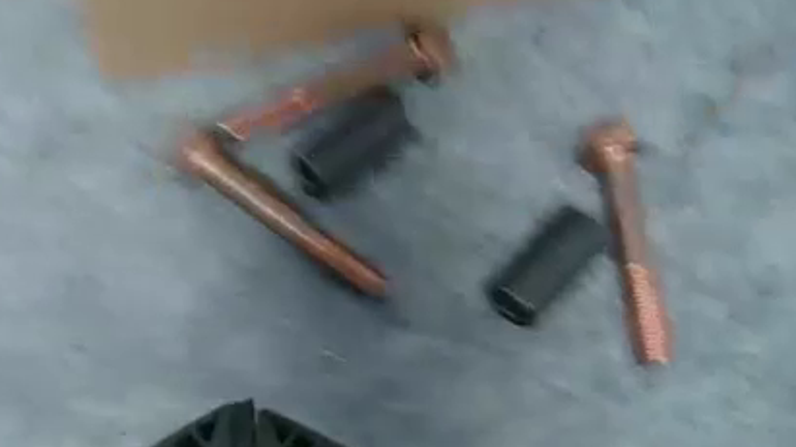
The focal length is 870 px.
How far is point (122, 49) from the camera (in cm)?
25.3
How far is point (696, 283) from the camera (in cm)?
26.6
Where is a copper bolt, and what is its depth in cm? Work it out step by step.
Pixel: (611, 144)
Edge pixels: (603, 120), (646, 364)
Span in pixels = √((646 − 603)² + (364 − 120)²) = 248 px
Actual span ≈ 7.4 cm
Depth = focal length × actual span ÷ span in pixels = 870 × 7.4 ÷ 248 = 26.0 cm
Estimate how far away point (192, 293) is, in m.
0.255
